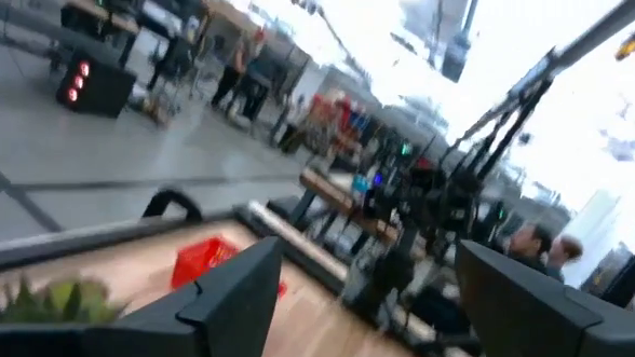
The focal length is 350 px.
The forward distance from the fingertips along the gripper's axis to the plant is 120 mm.
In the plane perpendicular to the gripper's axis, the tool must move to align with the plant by 213 mm to the left and 107 mm down.
